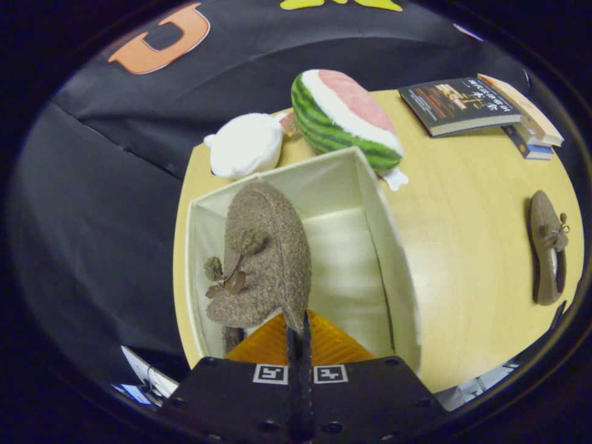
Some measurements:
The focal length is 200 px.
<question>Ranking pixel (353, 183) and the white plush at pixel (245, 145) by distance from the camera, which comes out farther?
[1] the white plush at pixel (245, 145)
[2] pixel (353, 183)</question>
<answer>[1]</answer>
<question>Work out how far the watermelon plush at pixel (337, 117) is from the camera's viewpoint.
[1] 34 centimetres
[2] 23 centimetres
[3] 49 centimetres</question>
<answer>[2]</answer>
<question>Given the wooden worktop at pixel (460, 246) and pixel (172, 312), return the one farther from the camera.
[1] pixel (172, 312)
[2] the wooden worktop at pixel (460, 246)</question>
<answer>[1]</answer>
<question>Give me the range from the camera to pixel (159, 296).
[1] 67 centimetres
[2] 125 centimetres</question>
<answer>[1]</answer>
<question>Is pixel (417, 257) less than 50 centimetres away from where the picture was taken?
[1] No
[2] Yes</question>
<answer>[2]</answer>
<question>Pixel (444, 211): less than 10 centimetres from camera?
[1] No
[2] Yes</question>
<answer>[1]</answer>
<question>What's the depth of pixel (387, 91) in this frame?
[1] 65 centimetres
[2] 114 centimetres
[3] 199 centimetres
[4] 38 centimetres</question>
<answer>[4]</answer>
